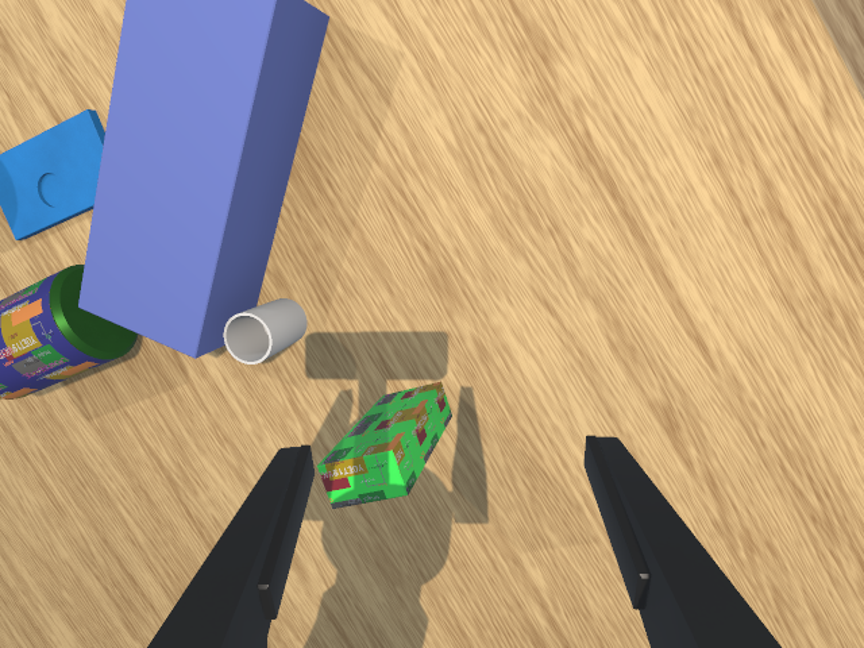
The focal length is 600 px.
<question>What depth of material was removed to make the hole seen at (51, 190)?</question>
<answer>0.3 cm</answer>
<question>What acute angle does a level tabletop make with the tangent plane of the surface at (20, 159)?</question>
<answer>0°</answer>
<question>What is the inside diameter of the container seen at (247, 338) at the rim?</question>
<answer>3.2 cm</answer>
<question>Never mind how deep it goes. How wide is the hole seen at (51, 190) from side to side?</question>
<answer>2.6 cm</answer>
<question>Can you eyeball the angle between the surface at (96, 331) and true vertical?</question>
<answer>0°</answer>
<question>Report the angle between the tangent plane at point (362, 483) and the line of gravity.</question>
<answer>90°</answer>
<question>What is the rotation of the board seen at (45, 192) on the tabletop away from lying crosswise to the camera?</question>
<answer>20°</answer>
